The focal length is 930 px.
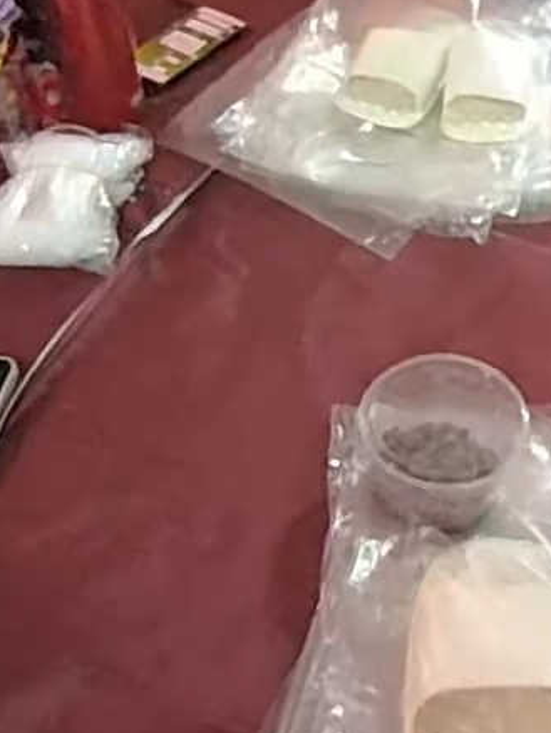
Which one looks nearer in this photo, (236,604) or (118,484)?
(236,604)

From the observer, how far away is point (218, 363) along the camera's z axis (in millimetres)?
750

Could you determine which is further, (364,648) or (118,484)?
(118,484)

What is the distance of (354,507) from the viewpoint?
667 mm

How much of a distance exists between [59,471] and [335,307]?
26.7 cm

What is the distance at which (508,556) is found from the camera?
614 millimetres

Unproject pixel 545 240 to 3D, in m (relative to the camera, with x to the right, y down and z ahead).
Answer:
(0.244, -0.114, 0.829)

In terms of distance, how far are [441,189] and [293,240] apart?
14.2 cm

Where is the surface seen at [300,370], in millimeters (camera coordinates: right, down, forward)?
(21, 3, 747)

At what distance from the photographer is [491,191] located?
0.838 meters

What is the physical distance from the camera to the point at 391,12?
1011mm

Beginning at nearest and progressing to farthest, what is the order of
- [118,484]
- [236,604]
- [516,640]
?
[516,640], [236,604], [118,484]

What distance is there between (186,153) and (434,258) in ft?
0.882

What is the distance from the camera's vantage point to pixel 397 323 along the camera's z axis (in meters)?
0.786

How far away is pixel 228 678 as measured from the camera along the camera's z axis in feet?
1.973

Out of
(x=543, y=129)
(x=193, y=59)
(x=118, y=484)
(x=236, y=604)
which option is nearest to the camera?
(x=236, y=604)

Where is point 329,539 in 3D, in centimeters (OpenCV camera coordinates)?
(3.8, 12.0, 64.6)

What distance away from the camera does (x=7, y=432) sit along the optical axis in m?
0.731

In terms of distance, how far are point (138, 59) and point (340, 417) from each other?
1.618 ft

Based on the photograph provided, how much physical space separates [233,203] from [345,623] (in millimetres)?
438

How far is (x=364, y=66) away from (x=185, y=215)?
259 millimetres

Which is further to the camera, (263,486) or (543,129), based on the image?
(543,129)

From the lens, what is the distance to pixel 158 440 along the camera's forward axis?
707mm
